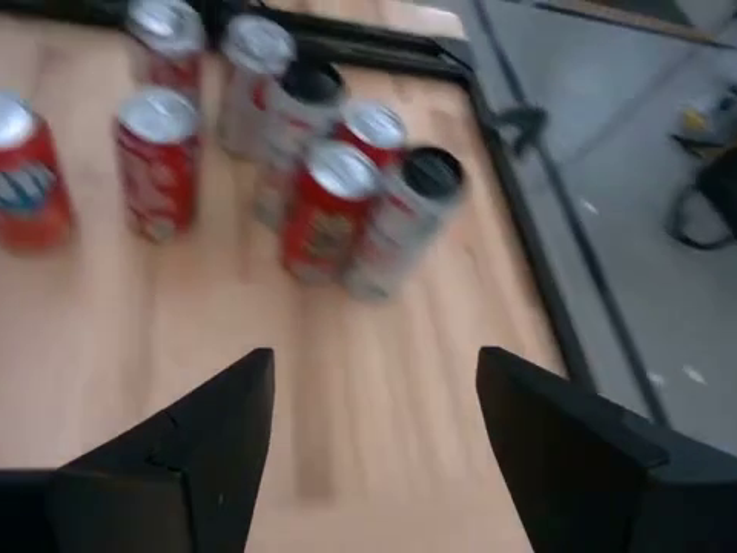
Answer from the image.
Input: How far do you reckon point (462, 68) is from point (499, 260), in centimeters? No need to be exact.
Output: 31 centimetres
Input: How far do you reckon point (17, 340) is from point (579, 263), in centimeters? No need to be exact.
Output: 183 centimetres
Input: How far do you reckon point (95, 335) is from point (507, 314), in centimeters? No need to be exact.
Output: 39 centimetres
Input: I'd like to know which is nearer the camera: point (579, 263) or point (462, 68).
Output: point (462, 68)
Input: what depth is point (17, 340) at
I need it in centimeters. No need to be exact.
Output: 36 centimetres
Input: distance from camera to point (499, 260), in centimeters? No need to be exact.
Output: 56 centimetres
